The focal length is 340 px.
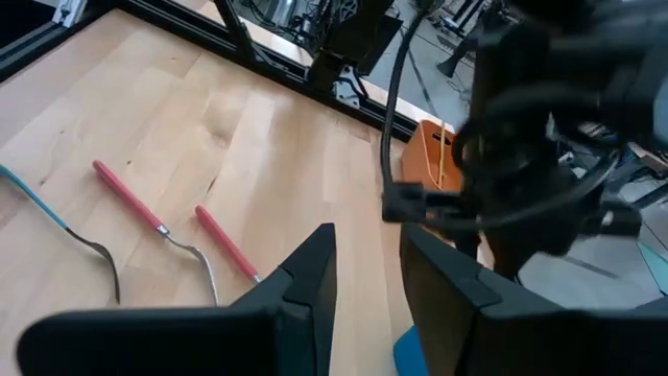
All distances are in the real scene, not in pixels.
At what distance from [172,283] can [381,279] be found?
9.63 inches

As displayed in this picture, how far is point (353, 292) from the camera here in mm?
396

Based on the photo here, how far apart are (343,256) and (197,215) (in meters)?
0.180

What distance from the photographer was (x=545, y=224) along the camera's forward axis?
0.202 metres

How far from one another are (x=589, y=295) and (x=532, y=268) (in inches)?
22.53

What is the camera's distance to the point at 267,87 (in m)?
0.592

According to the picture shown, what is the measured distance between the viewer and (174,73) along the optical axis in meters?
0.497

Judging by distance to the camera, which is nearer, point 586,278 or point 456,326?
point 456,326

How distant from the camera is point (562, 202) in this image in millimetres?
197

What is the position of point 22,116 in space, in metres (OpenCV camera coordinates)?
(-0.314, -0.071, 0.340)

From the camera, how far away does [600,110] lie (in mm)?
172

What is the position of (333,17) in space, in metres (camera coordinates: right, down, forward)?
(0.001, -0.267, 0.532)

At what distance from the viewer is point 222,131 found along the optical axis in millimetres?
467

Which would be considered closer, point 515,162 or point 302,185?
point 515,162

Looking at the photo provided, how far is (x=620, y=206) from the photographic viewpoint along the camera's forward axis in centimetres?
23.6

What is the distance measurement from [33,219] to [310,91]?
0.456 m

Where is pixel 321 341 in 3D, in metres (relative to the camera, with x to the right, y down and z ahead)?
(-0.002, 0.034, 0.074)

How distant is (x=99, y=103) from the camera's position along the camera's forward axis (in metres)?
0.397

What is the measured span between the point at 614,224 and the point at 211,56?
0.579 meters

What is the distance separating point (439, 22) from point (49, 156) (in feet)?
18.992

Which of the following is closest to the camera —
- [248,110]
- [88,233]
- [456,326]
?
[456,326]

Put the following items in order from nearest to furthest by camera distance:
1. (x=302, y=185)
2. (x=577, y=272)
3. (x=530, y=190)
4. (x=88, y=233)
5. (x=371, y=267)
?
(x=530, y=190)
(x=88, y=233)
(x=371, y=267)
(x=302, y=185)
(x=577, y=272)

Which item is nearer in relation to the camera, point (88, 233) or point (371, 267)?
point (88, 233)
